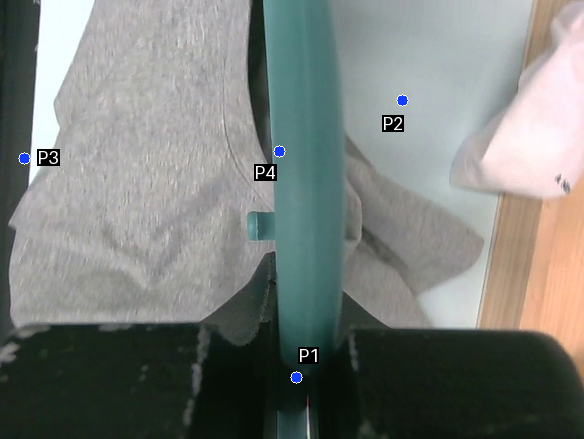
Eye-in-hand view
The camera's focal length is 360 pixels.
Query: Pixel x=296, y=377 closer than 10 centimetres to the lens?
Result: Yes
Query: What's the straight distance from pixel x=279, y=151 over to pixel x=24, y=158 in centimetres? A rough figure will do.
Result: Approx. 31 centimetres
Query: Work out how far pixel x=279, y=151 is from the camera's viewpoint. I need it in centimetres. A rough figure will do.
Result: Approx. 7 centimetres
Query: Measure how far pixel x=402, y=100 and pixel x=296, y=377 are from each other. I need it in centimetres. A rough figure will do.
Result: Approx. 29 centimetres
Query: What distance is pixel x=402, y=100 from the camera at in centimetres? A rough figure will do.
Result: Approx. 31 centimetres
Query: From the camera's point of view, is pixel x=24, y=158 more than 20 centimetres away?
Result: Yes
